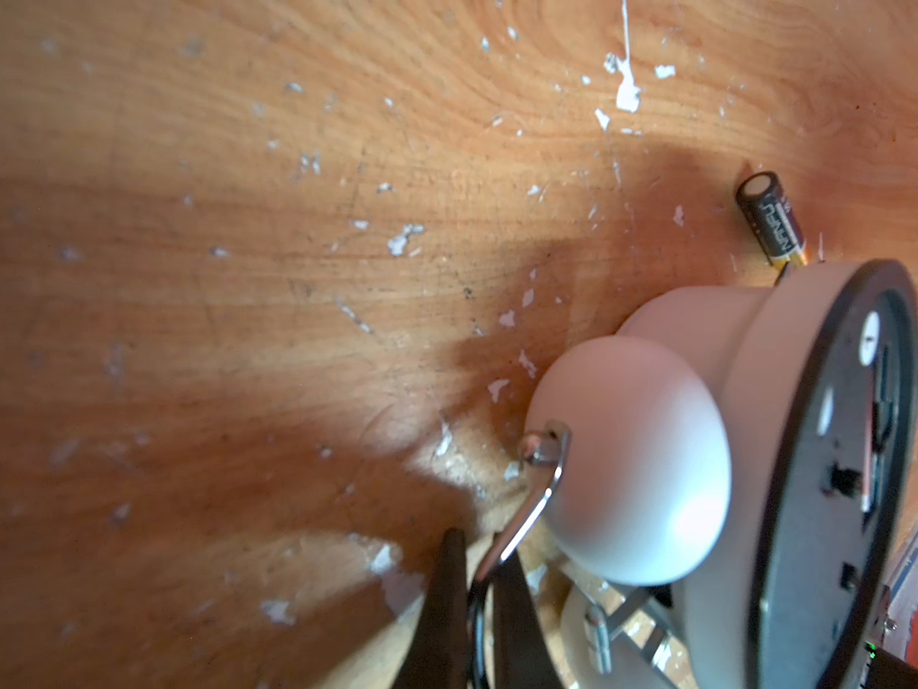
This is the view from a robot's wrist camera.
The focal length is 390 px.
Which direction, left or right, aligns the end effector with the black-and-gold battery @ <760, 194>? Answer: Right.
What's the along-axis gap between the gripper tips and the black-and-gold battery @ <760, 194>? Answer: 9.3 cm.
